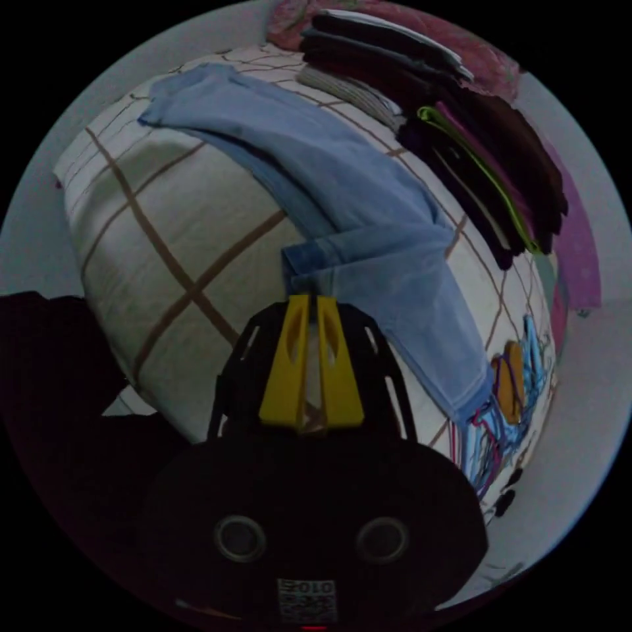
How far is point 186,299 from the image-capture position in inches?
8.30

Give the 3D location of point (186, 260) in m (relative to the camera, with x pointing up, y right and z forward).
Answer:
(0.087, -0.182, 0.212)

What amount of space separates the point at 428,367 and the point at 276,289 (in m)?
0.25

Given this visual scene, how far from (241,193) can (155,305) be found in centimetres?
20.6

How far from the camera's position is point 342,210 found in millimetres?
238

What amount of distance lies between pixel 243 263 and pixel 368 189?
23.1cm

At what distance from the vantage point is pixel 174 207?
20.4 centimetres

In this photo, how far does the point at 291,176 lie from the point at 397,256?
20.1cm

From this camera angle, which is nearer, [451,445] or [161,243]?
[161,243]

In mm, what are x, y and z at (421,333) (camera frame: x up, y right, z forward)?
(-15, 156, 255)

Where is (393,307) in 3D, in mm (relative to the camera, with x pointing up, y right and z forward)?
(23, 107, 248)

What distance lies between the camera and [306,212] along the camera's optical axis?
23.9 cm

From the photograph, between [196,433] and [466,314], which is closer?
[196,433]

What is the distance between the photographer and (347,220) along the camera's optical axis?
0.790 ft

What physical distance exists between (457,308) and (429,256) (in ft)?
0.35

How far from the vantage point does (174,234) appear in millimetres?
206

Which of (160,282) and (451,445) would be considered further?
(451,445)

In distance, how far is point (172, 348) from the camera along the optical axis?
0.20m

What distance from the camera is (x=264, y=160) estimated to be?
223mm

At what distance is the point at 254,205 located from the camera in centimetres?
23.2

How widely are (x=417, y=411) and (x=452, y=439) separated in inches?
5.84
